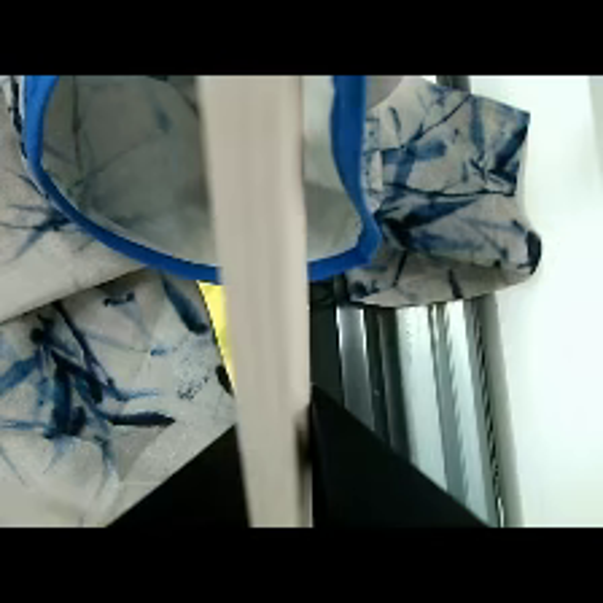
depth order the surface at column 203, row 246 vs the surface at column 388, row 397 - farther - The surface at column 388, row 397.
sensor-to-surface at column 526, row 292 distance - 28.3 centimeters.
camera-to-surface at column 574, row 141 distance - 29.5 centimeters.
the surface at column 547, row 464 distance to camera - 27.5 centimeters.
camera depth of the surface at column 453, row 92 - 27.3 centimeters.
viewer distance to the surface at column 515, row 353 - 27.9 centimeters.
measured distance the surface at column 526, row 292 to the surface at column 547, row 464 - 7.4 centimeters.
